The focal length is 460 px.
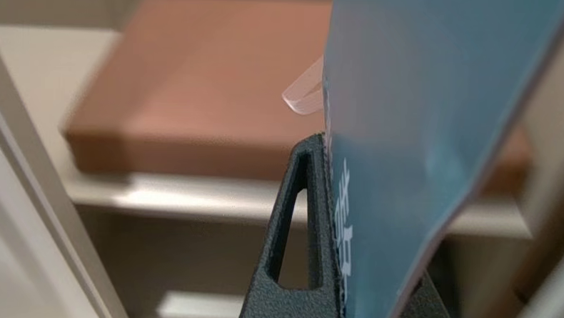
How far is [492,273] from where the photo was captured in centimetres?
74.8

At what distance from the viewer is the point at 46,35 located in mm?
1031

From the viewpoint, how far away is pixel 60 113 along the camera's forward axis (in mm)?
856

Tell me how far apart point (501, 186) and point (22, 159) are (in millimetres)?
650

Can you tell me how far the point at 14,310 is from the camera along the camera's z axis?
30.06 inches

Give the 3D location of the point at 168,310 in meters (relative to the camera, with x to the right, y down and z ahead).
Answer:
(-0.244, 0.324, 0.973)

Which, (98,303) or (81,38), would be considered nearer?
(98,303)

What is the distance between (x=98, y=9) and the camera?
103.9 centimetres

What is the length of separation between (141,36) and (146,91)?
0.167m

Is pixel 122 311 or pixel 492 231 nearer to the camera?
pixel 492 231

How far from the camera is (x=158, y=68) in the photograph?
779mm

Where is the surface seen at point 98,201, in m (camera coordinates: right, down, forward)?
(-0.282, 0.066, 0.702)

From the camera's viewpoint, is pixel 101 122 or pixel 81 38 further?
pixel 81 38

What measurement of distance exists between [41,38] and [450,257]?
1003 millimetres

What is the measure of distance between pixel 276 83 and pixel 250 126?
0.107 metres

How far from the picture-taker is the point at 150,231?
1.103 metres

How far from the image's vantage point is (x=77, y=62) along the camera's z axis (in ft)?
3.161
